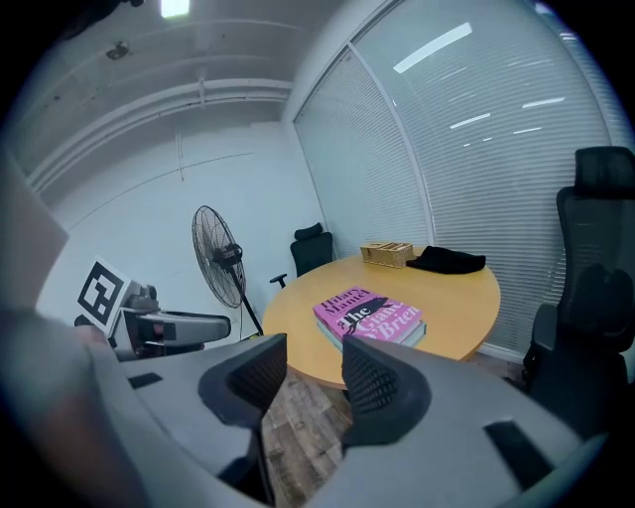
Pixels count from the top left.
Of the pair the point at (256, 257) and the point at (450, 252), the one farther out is the point at (256, 257).
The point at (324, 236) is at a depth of 159.7 centimeters.
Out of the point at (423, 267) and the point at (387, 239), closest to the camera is the point at (423, 267).
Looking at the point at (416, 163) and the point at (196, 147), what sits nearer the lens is the point at (416, 163).
